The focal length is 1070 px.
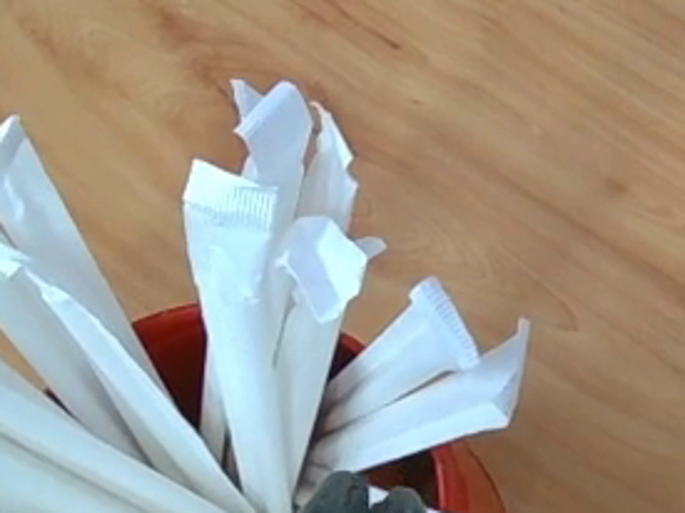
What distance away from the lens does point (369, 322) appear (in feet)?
1.29

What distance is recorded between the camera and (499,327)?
0.38 meters

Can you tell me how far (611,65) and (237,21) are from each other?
14.9cm

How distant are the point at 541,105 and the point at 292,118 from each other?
0.24m

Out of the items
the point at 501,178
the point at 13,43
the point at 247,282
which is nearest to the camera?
the point at 247,282

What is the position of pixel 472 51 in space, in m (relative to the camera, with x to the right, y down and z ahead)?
(0.050, -0.077, 0.415)

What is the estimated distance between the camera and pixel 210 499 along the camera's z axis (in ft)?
0.75

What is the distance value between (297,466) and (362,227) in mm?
193

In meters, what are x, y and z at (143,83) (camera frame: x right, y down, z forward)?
(-0.079, -0.068, 0.444)

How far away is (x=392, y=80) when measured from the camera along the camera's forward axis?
16.51 inches

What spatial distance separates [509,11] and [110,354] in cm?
25.2

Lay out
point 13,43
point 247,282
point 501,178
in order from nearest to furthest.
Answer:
point 247,282 → point 501,178 → point 13,43

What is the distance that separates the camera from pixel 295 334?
19.5cm

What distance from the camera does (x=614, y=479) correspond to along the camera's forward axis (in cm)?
35.7

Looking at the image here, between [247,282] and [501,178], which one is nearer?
[247,282]

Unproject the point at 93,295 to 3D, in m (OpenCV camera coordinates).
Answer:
(-0.049, 0.008, 0.217)

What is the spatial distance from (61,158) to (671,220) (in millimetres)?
240

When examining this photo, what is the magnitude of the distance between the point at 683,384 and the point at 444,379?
0.20m

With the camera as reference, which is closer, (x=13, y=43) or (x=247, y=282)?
(x=247, y=282)

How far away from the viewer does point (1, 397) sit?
209 mm

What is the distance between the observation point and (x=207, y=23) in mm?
445

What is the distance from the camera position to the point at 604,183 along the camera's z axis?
0.39 m
